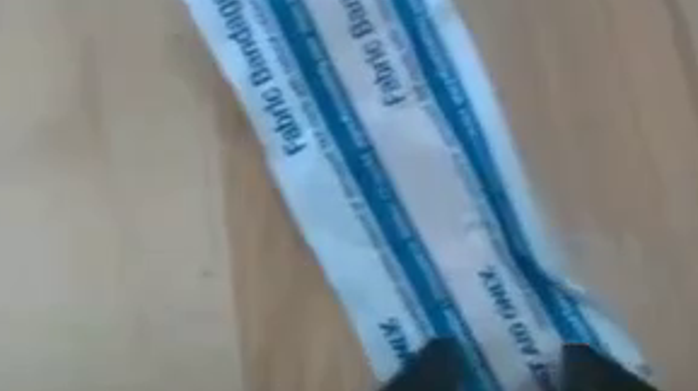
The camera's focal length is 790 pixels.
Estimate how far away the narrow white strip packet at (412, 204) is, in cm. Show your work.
True size ≈ 3.1 cm
Edges: (317, 252), (516, 153)
Size in the image = sqrt((516 - 317)^2 + (252 - 153)^2) = 222 px
Distance from the camera = focal length * true size / size in the image = 790 * 3.1 / 222 = 11.0 cm
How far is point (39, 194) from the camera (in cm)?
10.0
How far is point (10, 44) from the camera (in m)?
0.10
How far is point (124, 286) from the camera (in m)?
0.10
